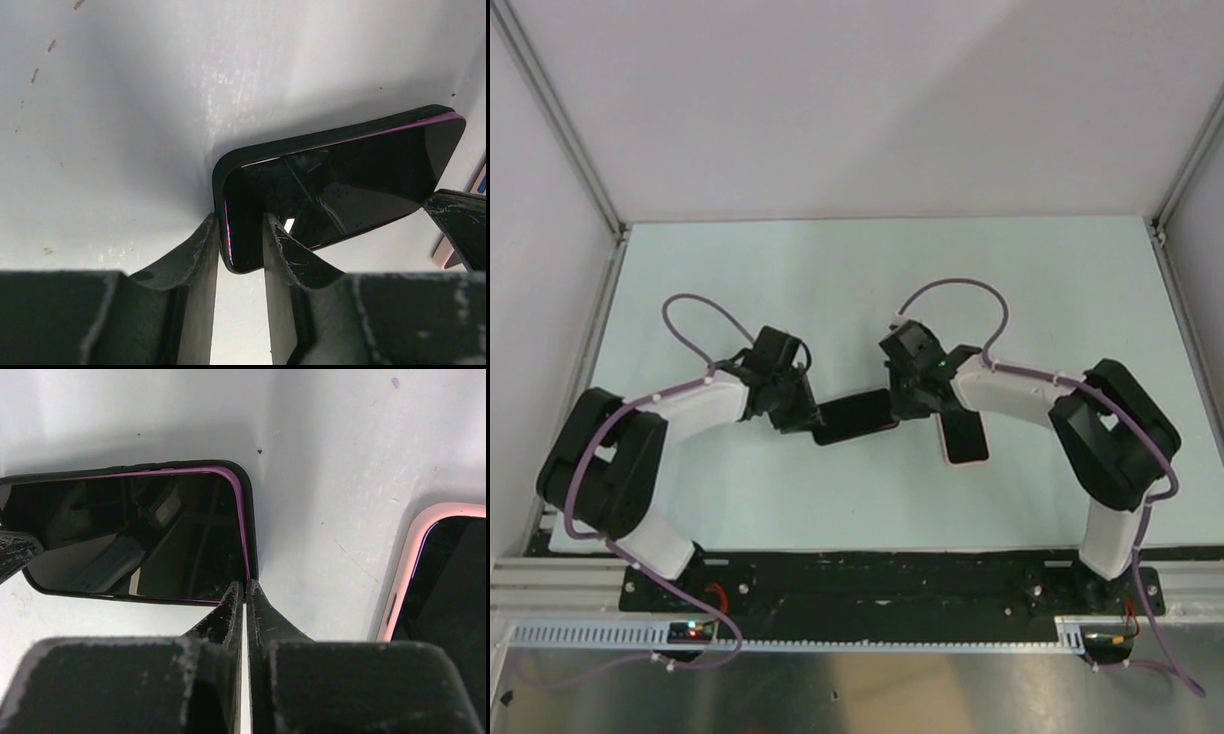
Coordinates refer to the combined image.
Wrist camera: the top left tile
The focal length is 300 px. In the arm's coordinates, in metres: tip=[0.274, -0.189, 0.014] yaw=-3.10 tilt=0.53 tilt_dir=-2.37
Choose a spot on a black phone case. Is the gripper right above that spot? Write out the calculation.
Black phone case: pixel (221, 164)
Going straight down, the gripper lands at: (242, 220)
Gap right in the image ≈ -0.007 m
Gap up in the image ≈ 0.030 m
Image right, in the arm's axes = (cos(yaw), sin(yaw)) = (cos(-3.10), sin(-3.10)) = (-0.999, -0.042)
Image up, in the arm's axes = (-sin(yaw), cos(yaw)) = (0.042, -0.999)
Move = gap right * image right + gap up * image up = -0.007 * (-0.999, -0.042) + 0.030 * (0.042, -0.999) = (0.008, -0.030) m
New position = tip + move = (0.274, -0.189) + (0.008, -0.030) = (0.282, -0.219) m
Distance to move = sqrt(0.008^2 + (-0.030)^2) = 0.031 m
Lined up (within 0.02 m)? 0.031 >= 0.02, so no
